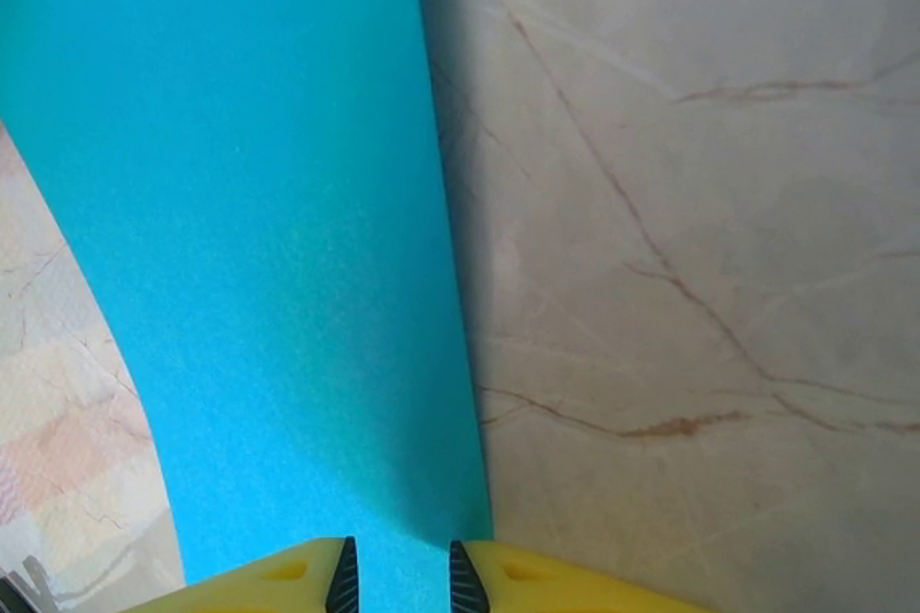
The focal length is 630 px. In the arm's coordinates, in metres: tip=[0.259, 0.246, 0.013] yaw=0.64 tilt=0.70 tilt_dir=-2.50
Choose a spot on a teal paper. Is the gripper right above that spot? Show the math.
Teal paper: pixel (214, 106)
Spot straight below the gripper: (426, 551)
Offset right in the picture ≈ -0.037 m
Offset up in the picture ≈ 0.061 m
Picture right, in the arm's axes = (cos(yaw), sin(yaw)) = (cos(0.64), sin(0.64)) = (0.802, 0.597)
Picture up, in the arm's axes = (-sin(yaw), cos(yaw)) = (-0.597, 0.802)
Move = offset right · picture right + offset up · picture up = -0.037 · (0.802, 0.597) + 0.061 · (-0.597, 0.802) = (-0.066, 0.027) m
Target = tip + move = (0.259, 0.246) + (-0.066, 0.027) = (0.193, 0.273) m
Length of the move = √((-0.066)² + 0.027²) = 0.071 m
Lined up (within 0.02 m)? 0.071 ≥ 0.02, so no
